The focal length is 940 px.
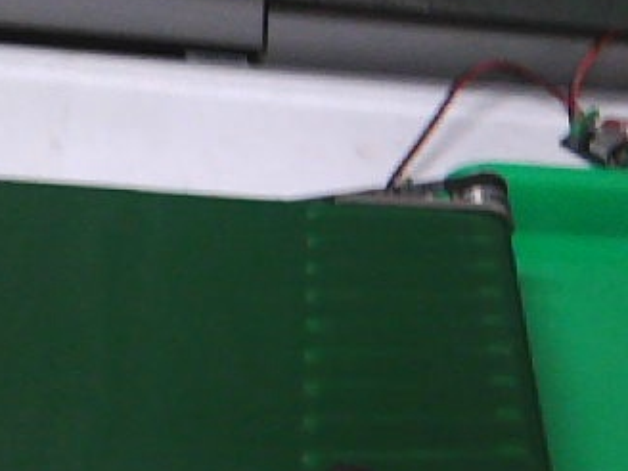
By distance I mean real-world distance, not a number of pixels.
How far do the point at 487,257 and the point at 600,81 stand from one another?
25.7 centimetres

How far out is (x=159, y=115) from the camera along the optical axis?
554 millimetres

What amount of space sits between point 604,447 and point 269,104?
28.0cm

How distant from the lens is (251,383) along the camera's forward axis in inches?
13.39

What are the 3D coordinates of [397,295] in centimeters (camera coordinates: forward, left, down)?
(37.6, -3.3, 2.4)

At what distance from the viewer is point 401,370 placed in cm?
35.0

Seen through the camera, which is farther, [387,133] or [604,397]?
[387,133]

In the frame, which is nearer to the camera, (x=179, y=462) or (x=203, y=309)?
(x=179, y=462)

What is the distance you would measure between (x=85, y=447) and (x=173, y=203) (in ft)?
0.40

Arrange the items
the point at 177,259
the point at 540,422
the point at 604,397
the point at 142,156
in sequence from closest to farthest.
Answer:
the point at 540,422 < the point at 177,259 < the point at 604,397 < the point at 142,156

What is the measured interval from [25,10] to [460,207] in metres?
0.31

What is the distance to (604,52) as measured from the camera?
0.59 metres

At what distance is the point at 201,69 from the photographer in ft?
1.92

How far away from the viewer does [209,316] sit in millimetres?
361

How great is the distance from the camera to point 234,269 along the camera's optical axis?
0.38 m

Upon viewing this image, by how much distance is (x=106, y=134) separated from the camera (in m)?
0.54

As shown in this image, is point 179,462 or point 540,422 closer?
point 179,462

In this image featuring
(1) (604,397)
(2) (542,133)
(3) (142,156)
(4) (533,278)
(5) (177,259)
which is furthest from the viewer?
(2) (542,133)

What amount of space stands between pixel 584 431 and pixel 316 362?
142 millimetres

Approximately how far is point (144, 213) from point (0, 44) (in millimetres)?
249

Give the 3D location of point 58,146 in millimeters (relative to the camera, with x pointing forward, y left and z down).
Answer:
(530, 142, -49)

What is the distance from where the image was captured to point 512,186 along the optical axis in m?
0.49

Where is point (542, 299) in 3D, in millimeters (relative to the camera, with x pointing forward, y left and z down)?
(472, -115, 32)
